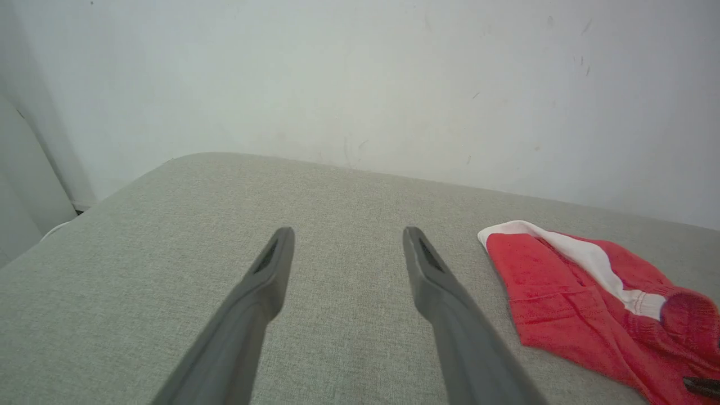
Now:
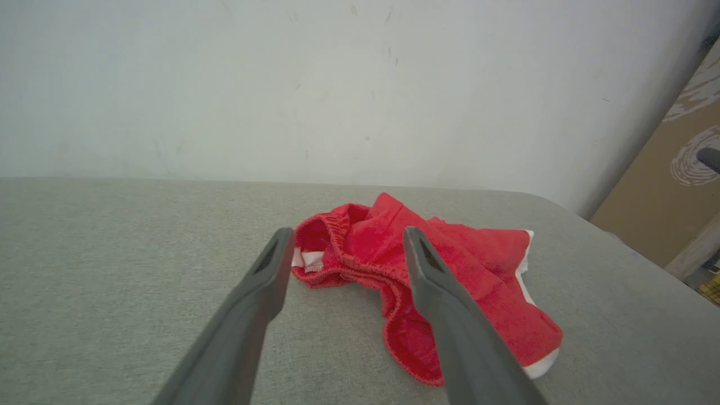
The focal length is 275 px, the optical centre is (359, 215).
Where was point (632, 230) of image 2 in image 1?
out of view
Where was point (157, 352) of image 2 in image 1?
[403, 304]
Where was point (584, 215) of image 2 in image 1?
out of view
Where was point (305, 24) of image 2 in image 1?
[484, 38]
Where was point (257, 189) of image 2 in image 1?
[434, 190]
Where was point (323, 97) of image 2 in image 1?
[490, 105]
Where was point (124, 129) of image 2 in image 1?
[320, 135]
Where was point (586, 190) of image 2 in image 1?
out of view
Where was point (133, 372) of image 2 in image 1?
[390, 314]
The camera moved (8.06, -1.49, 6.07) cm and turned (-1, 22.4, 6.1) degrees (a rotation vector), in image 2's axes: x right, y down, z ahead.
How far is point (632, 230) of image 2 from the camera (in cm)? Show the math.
Same point in image 1: out of view, so can't triangulate
Depth ≈ 79.8 cm
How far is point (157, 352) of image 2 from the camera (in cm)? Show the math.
Same point in image 1: (403, 304)
Lens distortion: small
With the camera's turn undone = (403, 304) rotated by (1, -22.4, -6.1) degrees = (303, 300)
Shift in x = 303 − 157 = 146 px
Pixels from centre = 303 − 359 = -56 px
Depth = (focal length × move right − pixels from centre × move ahead) ÷ shift = (275 × 8.06 − (-56) × 6.07) ÷ 146 = (2216.5 − (-339.92)) ÷ 146 = 2556.42 ÷ 146 = 17.5 cm
